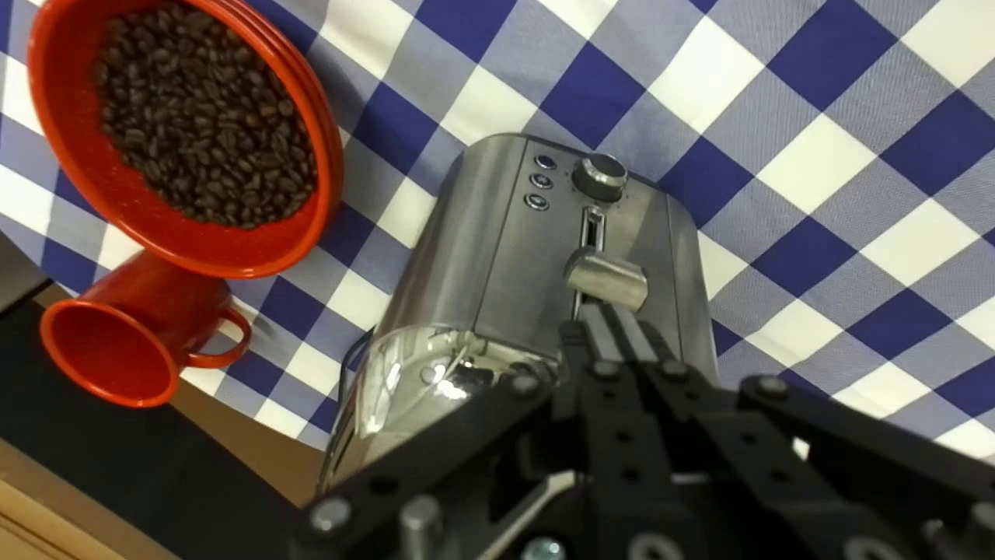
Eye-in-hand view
<question>With the gripper opened to 2 inches, will the round knob seen at (601, 178) fit between the fingers? True or false?</question>
<answer>true</answer>
<question>Along the viewing direction, how far away is the round knob seen at (601, 178)?</question>
<answer>11.1 inches</answer>
<question>I'm wondering how far the red mug seen at (164, 303) is from the round knob seen at (601, 178).</question>
<answer>11.7 inches</answer>
